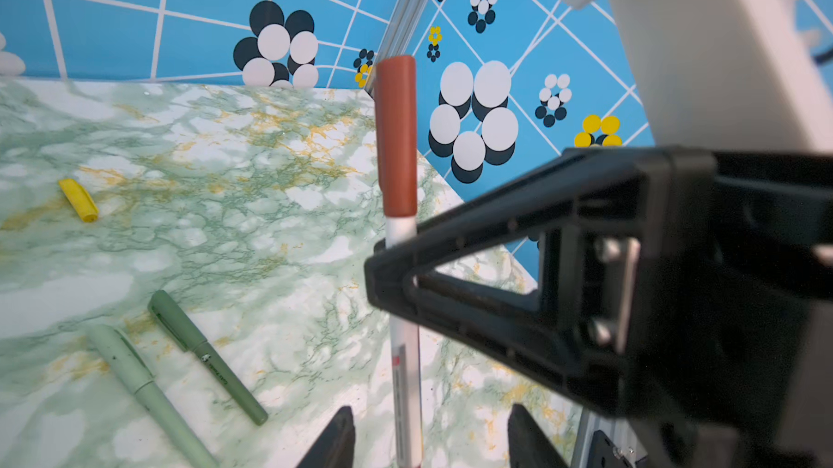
The forward offset of the brown pen located at column 407, row 369 from the gripper's fingertips along the tool axis is 17 mm.
Measured left/right from the fingertips, the brown pen located at column 407, row 369 sits 7 mm to the left.
